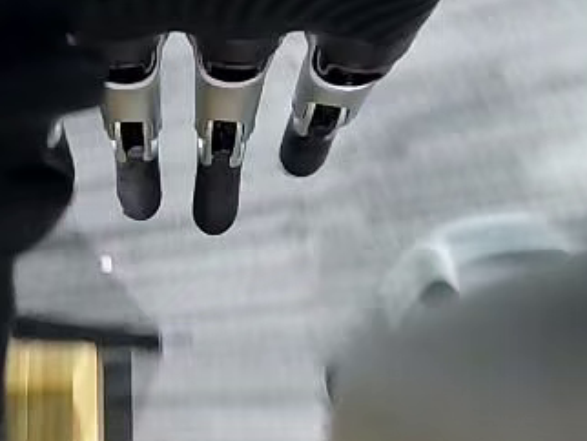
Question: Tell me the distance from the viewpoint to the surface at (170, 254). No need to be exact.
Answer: 620 mm

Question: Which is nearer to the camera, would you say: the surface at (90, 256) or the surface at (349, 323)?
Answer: The surface at (349, 323)

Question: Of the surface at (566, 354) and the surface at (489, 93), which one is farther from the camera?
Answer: The surface at (489, 93)

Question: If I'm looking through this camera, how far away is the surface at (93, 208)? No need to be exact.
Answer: 659 mm

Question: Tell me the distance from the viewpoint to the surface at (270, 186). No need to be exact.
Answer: 610 mm

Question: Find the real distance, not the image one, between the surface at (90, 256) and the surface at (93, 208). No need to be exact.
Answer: 61 mm

